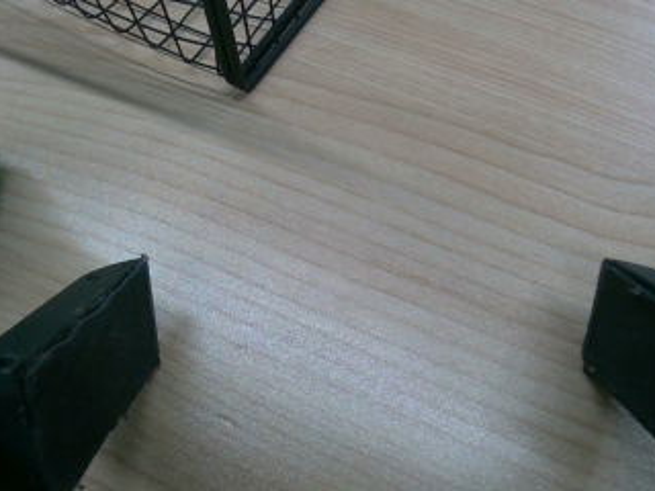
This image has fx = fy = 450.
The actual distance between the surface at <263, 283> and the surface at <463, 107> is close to 7.7 cm.
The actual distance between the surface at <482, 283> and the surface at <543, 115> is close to 5.7 cm.
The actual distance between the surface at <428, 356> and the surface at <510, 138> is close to 6.7 cm.
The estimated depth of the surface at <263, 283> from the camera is 10.4 cm.
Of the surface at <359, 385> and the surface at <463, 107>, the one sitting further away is the surface at <463, 107>.
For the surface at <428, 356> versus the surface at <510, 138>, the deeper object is the surface at <510, 138>.
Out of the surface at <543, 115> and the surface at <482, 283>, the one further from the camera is the surface at <543, 115>.
